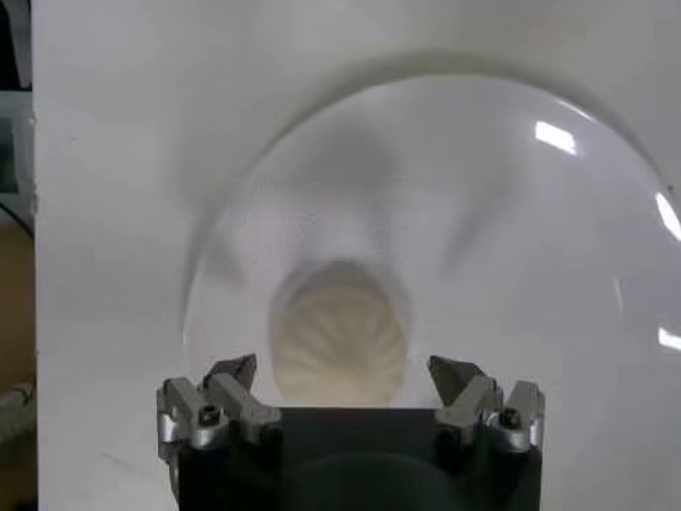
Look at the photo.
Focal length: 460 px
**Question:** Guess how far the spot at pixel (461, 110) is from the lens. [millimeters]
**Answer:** The spot at pixel (461, 110) sits about 274 millimeters away.

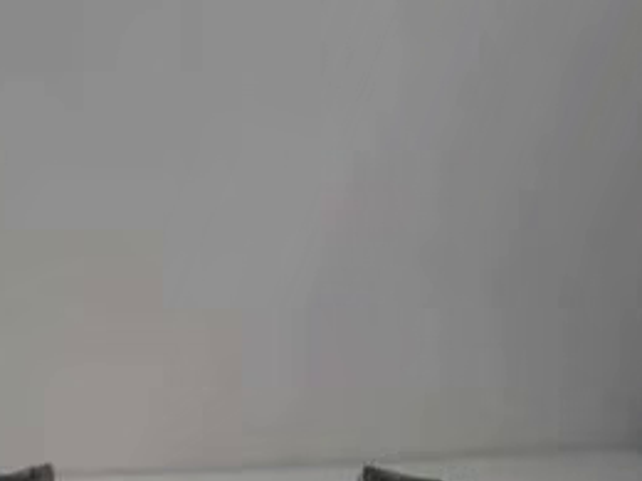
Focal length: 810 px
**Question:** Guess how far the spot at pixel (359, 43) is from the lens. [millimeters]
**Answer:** The spot at pixel (359, 43) sits about 681 millimeters away.

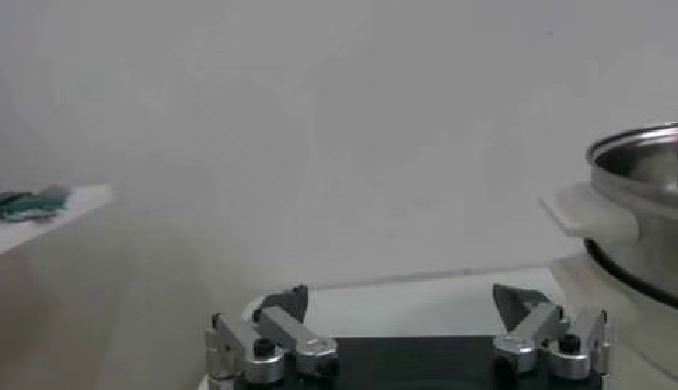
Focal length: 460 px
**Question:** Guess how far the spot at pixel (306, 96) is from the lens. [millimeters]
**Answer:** The spot at pixel (306, 96) sits about 619 millimeters away.

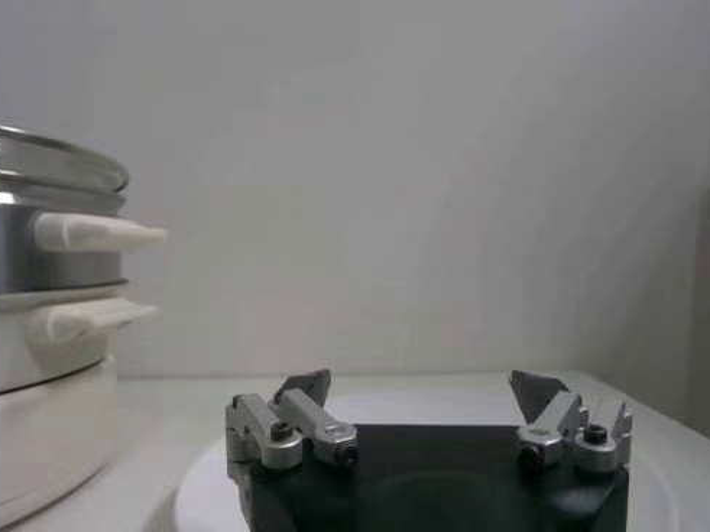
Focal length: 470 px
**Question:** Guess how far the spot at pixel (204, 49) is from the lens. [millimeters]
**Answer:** The spot at pixel (204, 49) sits about 667 millimeters away.

